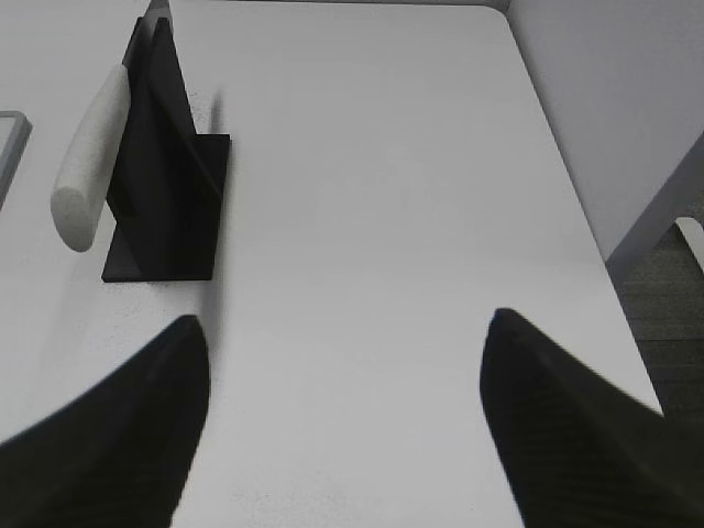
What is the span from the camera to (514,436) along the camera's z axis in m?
0.104

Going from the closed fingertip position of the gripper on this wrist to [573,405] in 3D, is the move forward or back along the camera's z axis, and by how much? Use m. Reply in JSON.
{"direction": "back", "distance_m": 0.040}

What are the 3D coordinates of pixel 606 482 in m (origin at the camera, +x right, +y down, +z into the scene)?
(0.032, 0.030, 0.070)

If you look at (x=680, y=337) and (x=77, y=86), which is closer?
(x=77, y=86)

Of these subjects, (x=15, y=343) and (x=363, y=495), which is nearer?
(x=363, y=495)

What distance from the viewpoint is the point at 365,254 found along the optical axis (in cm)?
44.0

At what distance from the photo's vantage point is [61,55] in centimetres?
56.1

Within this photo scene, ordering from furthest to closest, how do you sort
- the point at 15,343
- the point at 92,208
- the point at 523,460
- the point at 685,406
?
the point at 685,406, the point at 15,343, the point at 92,208, the point at 523,460

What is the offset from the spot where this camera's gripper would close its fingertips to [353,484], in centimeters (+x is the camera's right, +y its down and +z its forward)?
(0.1, 12.4, 21.6)

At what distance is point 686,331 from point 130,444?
4.389ft

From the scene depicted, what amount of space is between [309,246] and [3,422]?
23.7 centimetres

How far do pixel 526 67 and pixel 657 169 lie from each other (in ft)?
0.884

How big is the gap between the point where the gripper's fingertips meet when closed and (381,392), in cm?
26.4

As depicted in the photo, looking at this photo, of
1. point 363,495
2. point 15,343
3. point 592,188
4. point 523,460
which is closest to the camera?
point 523,460

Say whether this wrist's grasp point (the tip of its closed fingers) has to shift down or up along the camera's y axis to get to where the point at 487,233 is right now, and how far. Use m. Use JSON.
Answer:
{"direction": "up", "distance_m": 0.034}

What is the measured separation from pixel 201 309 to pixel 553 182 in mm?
329

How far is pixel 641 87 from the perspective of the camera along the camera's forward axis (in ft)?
1.333

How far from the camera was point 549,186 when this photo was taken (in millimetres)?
495

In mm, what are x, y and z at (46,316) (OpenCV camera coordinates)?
(-221, 52, 392)

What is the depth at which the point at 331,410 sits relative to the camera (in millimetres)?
363

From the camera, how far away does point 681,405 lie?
1077 millimetres

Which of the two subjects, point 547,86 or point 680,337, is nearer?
point 547,86

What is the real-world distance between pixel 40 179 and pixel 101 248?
96mm

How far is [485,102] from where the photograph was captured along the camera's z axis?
1.835 ft

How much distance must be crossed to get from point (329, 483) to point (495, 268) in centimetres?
20.9

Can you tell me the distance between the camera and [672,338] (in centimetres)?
116.5

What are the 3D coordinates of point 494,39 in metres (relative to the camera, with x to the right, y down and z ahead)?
(0.161, -0.236, 0.625)
